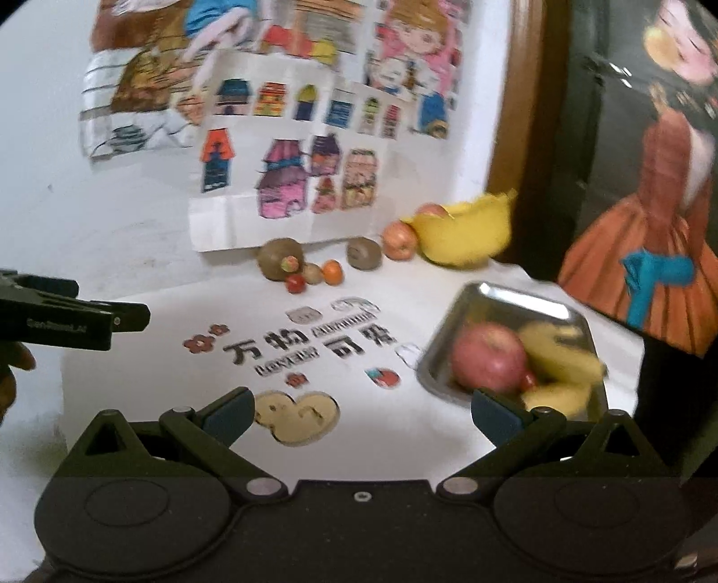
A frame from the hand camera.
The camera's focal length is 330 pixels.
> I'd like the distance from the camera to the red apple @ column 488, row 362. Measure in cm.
The camera is 27 cm from the red apple @ column 488, row 362.
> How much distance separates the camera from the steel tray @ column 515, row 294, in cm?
50 cm.
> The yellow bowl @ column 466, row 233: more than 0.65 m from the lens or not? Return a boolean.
false
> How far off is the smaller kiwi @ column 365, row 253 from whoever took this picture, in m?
Roughly 0.51 m.
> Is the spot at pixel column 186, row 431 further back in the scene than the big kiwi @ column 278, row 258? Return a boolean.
false
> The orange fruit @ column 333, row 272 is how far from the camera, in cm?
It's about 45 cm away.
